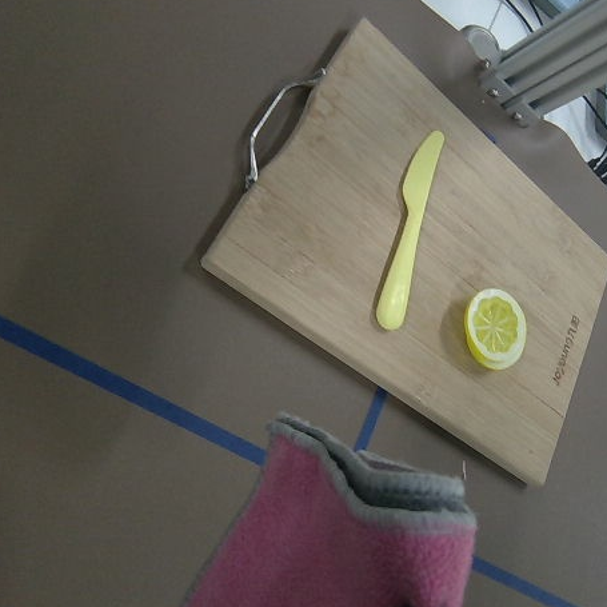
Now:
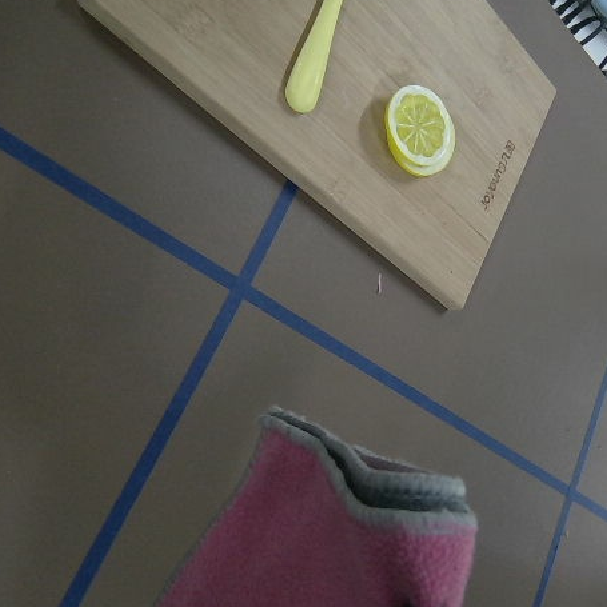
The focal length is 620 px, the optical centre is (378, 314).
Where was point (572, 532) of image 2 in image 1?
out of view
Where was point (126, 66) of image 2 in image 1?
[241, 311]
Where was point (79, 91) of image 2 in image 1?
[203, 341]
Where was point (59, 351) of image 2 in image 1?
[190, 585]
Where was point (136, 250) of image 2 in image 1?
[253, 477]
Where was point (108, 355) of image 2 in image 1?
hidden
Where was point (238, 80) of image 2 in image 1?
[336, 310]
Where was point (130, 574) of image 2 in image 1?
out of view
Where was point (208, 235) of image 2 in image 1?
hidden
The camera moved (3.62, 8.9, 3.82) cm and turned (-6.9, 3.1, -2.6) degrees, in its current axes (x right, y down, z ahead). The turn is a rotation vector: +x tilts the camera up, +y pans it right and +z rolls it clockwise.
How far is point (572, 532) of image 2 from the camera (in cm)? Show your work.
Match in image 1: out of view, so can't triangulate
Depth ≈ 60.1 cm
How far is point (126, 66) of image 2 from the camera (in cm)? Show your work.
Match in image 1: (241, 311)
Lens distortion: small
Corrected for the turn = (241, 311) rotated by (6.9, -3.1, 2.6) degrees = (206, 228)
Disparity in y = 228 - 66 = 162 px
Pixels from centre = 228 - 314 = -86 px
Depth = (focal length · move down - pixels from centre · move ahead) / disparity = (620 · 8.9 - (-86) · 3.82) / 162 = (5518 - (-328.52)) / 162 = 5846.52 / 162 = 36.1 cm
